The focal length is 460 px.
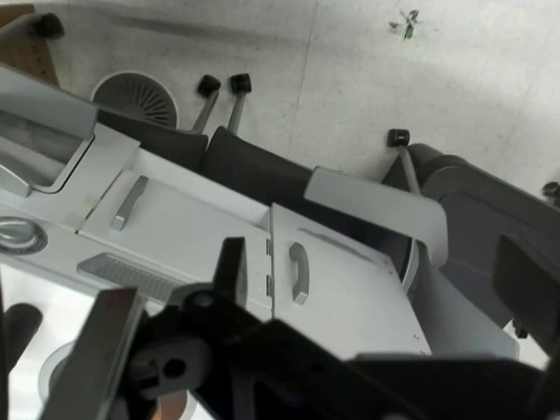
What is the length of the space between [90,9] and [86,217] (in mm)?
838

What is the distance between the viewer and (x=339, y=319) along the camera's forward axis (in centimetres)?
61.8

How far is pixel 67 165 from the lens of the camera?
60.1cm

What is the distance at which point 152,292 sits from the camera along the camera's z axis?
0.48m

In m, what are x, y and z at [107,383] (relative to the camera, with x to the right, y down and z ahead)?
(-0.032, 0.032, 0.086)

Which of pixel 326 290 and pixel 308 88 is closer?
pixel 326 290

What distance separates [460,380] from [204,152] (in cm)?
79.2

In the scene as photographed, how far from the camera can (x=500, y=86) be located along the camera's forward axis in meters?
1.24

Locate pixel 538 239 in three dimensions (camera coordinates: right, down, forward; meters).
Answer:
(0.634, 0.073, 1.118)

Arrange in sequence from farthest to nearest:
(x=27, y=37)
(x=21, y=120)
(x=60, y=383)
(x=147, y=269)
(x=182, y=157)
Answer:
(x=27, y=37)
(x=182, y=157)
(x=21, y=120)
(x=147, y=269)
(x=60, y=383)

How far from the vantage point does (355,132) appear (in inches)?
51.34

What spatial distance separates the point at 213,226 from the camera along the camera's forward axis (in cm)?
66.1

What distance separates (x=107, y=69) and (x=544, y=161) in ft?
4.16

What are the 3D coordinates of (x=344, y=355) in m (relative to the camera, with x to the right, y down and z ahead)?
(0.079, 0.177, 0.561)

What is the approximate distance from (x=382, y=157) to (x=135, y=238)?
940 millimetres

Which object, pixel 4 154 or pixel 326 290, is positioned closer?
pixel 4 154

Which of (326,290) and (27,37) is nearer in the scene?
(326,290)

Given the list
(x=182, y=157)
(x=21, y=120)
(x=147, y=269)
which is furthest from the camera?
(x=182, y=157)

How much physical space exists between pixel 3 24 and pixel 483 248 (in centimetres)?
123.2

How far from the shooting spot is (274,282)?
1.998ft

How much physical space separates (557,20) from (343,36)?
1.821 feet

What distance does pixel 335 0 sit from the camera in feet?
3.74

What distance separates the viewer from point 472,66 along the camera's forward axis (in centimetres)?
121.8
